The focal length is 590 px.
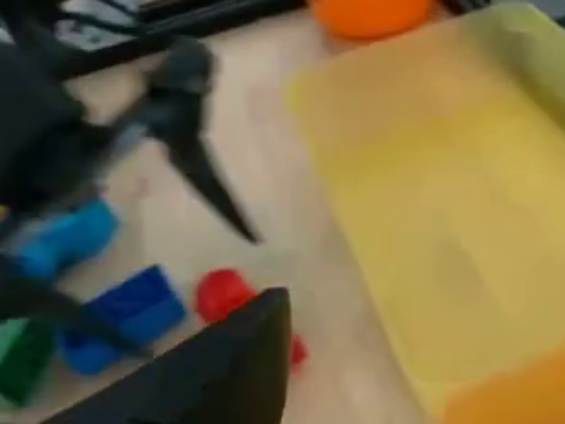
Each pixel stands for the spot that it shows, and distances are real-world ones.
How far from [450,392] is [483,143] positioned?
22.3 cm

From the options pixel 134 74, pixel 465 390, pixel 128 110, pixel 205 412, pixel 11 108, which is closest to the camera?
pixel 205 412

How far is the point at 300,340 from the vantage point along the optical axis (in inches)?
12.90

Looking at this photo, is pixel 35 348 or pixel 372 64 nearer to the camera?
pixel 35 348

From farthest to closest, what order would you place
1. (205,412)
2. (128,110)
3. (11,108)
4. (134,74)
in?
1. (134,74)
2. (128,110)
3. (11,108)
4. (205,412)

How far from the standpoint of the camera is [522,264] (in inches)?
12.50

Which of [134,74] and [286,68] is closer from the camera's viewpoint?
[286,68]

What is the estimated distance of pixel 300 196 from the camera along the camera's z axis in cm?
40.5

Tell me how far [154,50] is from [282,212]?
272 mm

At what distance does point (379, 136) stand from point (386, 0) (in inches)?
5.37

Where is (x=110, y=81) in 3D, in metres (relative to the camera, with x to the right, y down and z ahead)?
(-0.151, -0.119, 0.578)

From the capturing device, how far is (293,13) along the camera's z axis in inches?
22.97

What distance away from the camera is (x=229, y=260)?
15.08 inches

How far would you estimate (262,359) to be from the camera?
90mm

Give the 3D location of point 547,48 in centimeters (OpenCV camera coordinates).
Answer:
(17.7, -11.1, 37.1)

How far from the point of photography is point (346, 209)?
1.264ft

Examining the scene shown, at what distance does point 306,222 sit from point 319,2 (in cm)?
22.1

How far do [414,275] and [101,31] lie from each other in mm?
414

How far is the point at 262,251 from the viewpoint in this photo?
38.0 cm

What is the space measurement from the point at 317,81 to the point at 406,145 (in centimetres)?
7.7

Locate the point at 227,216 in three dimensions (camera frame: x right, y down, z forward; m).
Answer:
(-0.027, 0.002, 0.322)

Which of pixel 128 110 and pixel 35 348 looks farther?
pixel 35 348

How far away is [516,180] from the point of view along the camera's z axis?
35.9 centimetres
